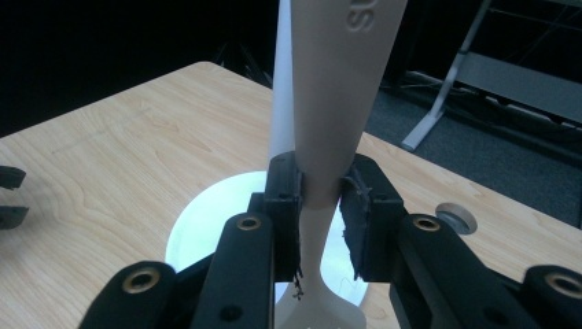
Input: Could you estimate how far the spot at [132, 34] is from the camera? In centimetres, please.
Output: 119.6 cm.
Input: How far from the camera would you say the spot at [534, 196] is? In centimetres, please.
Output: Around 125.2 cm.
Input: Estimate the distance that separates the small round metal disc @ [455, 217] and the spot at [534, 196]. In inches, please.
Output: It comes to 47.6 in.
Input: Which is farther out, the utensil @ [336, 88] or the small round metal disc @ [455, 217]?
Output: The small round metal disc sits farther back.
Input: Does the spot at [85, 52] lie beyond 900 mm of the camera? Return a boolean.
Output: true
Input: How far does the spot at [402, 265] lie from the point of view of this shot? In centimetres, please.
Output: Depth: 7.3 cm.
